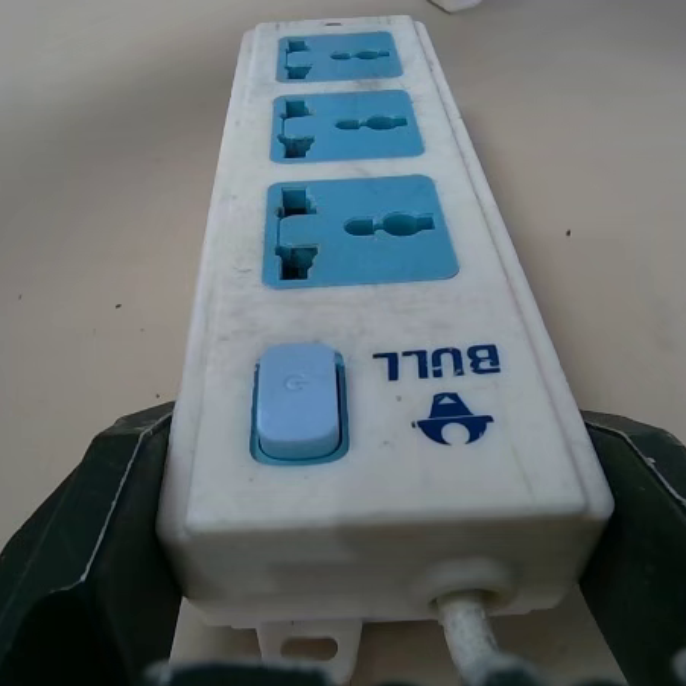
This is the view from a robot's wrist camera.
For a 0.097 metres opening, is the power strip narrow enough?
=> yes
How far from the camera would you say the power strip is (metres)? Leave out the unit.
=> 0.074
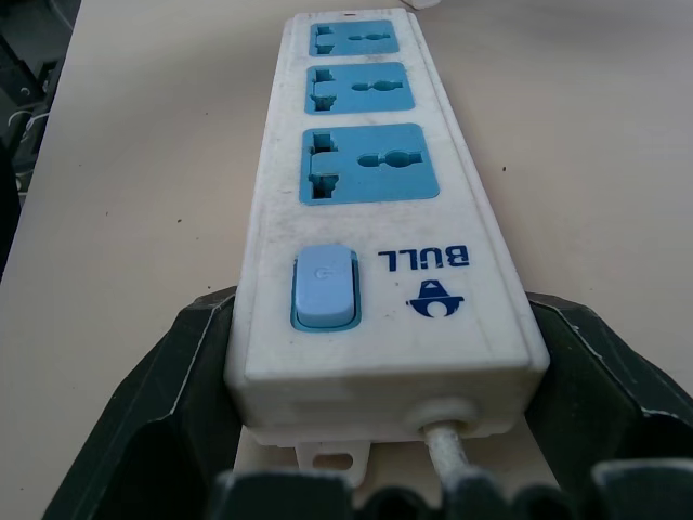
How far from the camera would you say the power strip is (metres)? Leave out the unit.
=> 0.074
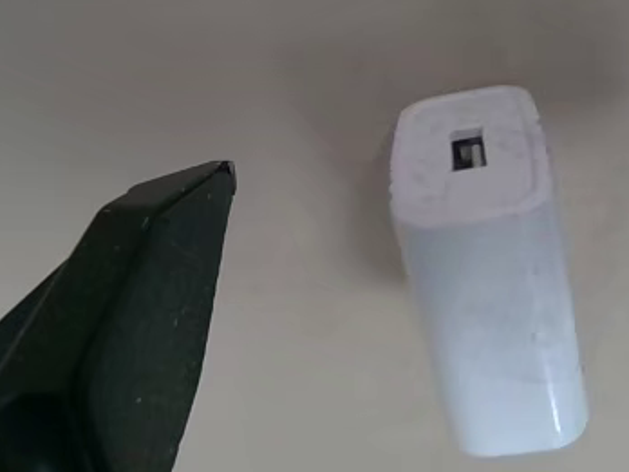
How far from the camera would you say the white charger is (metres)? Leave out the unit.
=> 0.095
